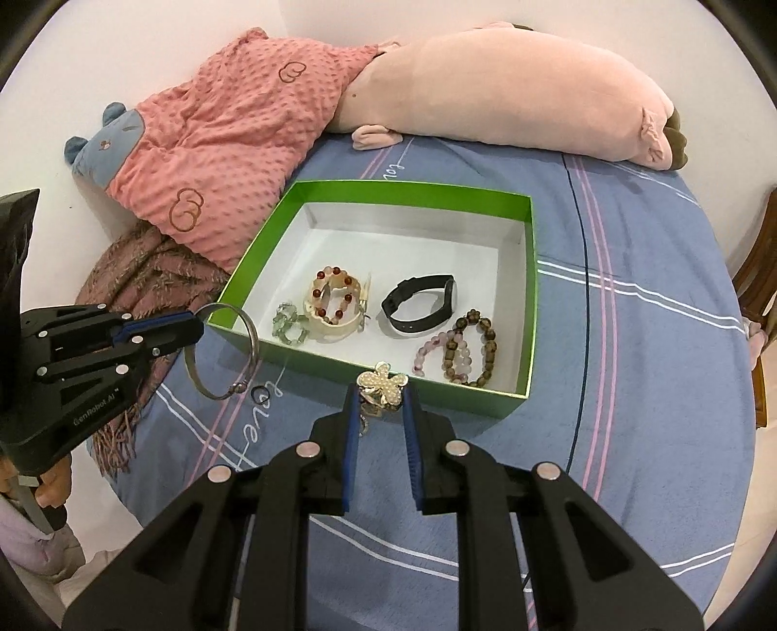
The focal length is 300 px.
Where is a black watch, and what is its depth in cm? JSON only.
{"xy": [408, 288], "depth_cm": 29.4}
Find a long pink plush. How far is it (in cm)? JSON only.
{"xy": [219, 147], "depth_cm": 34.7}
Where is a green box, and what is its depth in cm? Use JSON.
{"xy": [333, 198], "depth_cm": 33.9}
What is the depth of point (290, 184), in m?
0.442
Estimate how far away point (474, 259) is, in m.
0.315
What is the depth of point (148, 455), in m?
0.254
